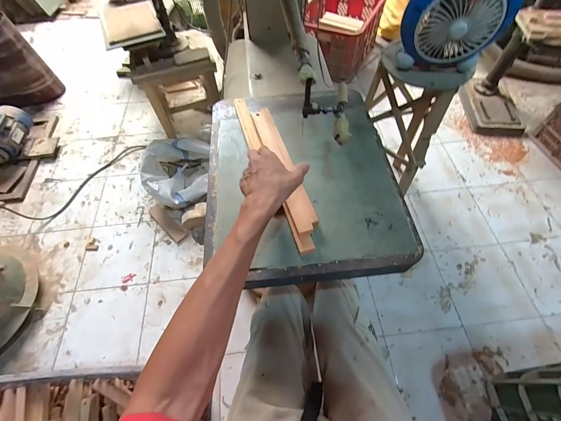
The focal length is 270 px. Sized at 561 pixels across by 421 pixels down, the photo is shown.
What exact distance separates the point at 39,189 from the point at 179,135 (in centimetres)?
76.5

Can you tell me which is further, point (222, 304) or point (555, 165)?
point (555, 165)

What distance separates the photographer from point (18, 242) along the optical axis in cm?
130.6

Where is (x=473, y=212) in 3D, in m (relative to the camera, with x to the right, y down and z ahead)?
(0.896, 0.012, 1.263)

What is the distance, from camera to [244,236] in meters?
0.324

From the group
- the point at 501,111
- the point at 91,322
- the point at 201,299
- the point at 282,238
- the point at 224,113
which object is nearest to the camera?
the point at 201,299

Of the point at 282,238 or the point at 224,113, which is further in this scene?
the point at 224,113

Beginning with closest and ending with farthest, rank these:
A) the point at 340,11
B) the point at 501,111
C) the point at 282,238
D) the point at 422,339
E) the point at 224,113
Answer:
the point at 282,238
the point at 224,113
the point at 422,339
the point at 501,111
the point at 340,11

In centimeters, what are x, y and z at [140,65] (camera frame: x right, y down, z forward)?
(-65.8, -68.4, 127.7)

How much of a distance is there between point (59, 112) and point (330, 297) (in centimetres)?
205.1

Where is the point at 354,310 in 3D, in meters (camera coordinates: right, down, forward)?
(0.152, 0.205, 0.555)

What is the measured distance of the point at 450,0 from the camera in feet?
2.128

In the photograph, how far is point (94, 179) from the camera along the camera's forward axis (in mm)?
1437

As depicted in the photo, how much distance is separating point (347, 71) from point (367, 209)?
155.7cm

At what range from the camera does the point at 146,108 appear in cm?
170.7

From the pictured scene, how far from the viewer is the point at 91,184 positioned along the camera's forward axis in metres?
1.423

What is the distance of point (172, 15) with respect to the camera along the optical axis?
5.776 feet

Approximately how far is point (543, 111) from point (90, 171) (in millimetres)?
2628

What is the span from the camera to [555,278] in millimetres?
1094

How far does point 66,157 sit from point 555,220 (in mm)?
2505

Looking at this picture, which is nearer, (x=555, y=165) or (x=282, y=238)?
(x=282, y=238)

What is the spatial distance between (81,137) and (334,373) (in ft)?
6.081

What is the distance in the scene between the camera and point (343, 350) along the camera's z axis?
492 mm
